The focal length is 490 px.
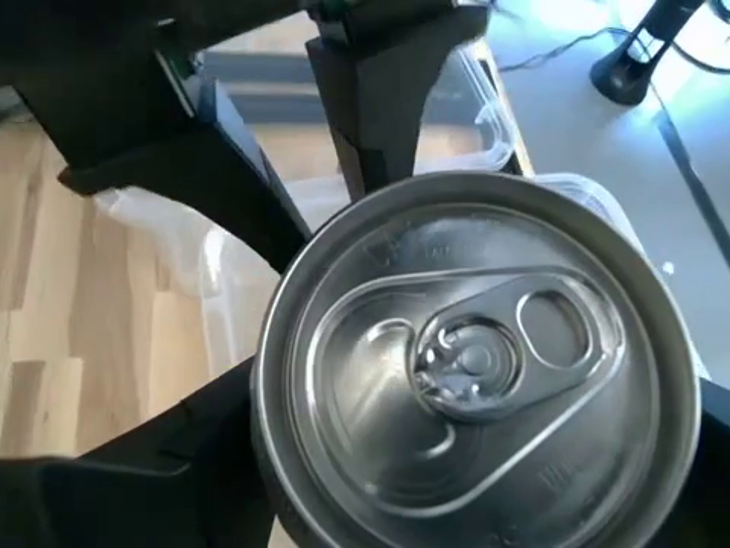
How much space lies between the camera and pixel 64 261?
1.297ft

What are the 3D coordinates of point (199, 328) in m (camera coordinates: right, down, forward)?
(-0.125, 0.041, 0.385)

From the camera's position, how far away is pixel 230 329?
38.9 centimetres

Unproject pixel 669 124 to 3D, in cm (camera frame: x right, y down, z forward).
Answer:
(121.0, -59.5, 187.3)

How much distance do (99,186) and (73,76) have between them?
20mm

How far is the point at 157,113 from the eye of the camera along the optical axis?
3.69 inches

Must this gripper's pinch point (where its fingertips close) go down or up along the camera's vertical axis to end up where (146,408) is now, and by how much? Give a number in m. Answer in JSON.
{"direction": "down", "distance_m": 0.075}

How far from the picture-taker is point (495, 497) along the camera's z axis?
0.220 ft

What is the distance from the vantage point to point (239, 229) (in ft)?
0.38

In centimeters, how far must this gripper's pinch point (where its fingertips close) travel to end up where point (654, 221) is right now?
181.3

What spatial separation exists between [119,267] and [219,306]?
0.08 meters

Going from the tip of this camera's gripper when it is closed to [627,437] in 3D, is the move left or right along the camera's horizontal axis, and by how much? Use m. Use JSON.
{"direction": "right", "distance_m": 0.019}

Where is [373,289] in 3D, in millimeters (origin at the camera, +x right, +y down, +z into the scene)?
(1, 3, 79)

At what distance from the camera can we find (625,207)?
5.363 ft

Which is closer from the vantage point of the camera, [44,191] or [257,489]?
[257,489]

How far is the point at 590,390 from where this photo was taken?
2.75 inches

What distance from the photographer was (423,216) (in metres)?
0.08

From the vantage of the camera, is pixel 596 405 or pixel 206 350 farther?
pixel 206 350

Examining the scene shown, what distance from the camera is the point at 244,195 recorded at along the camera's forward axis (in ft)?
0.37

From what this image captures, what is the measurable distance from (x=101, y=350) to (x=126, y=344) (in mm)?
17

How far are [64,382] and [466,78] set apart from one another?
35.3 centimetres

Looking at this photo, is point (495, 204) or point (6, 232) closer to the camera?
point (495, 204)

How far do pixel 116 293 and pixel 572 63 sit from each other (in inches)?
81.20

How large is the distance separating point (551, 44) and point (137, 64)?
88.62 inches

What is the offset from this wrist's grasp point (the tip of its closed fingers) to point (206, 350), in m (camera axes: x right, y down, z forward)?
(-0.136, 0.039, 0.270)
